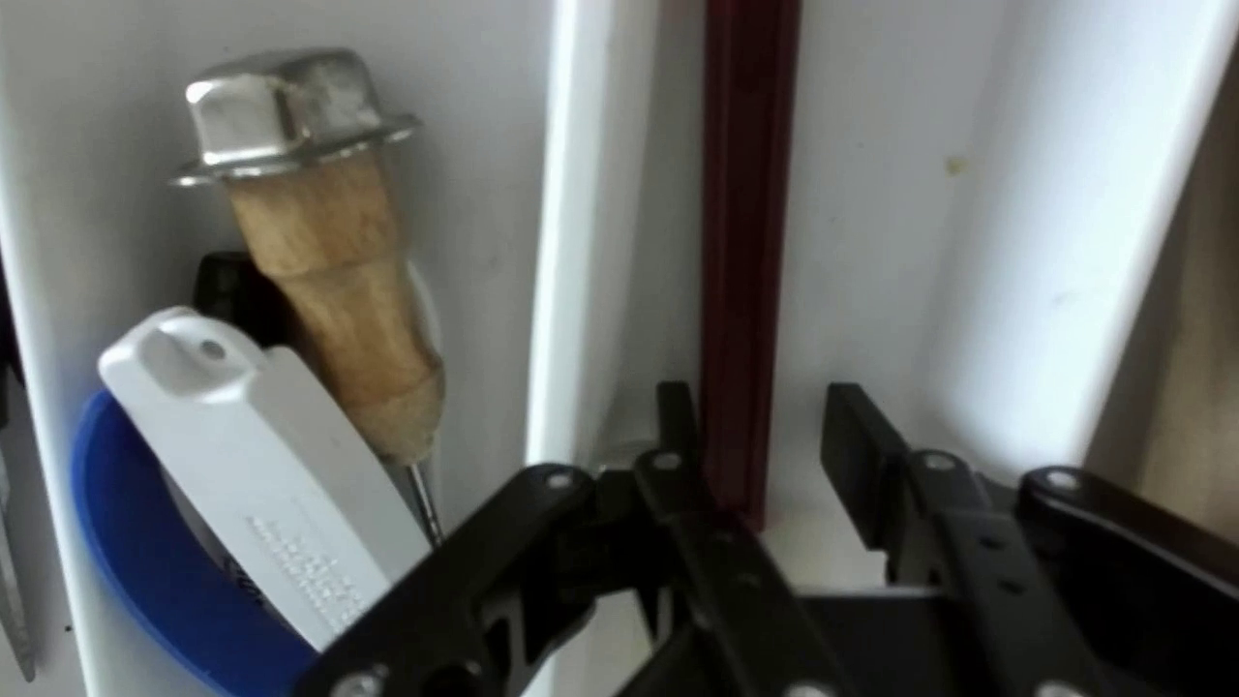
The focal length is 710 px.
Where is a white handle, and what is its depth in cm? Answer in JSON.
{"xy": [261, 466], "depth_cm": 12.9}
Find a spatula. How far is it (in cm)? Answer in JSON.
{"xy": [743, 241], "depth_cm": 15.4}
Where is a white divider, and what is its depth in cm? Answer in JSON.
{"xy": [571, 232], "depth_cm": 11.7}
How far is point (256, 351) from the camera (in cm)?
12.7
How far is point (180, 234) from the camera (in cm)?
15.3
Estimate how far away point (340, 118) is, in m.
0.122
